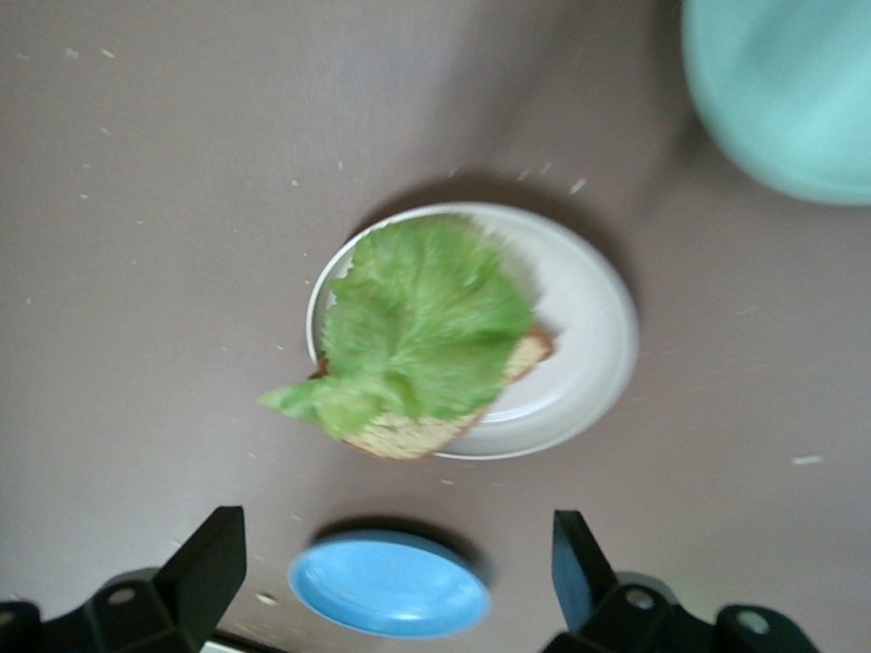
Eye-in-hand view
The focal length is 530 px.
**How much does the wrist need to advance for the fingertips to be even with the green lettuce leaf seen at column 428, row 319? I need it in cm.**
11.8

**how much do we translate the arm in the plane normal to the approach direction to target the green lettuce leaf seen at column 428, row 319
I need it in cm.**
right by 0.6; up by 5.1

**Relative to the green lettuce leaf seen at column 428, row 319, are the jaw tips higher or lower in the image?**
lower

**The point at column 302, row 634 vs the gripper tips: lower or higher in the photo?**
lower

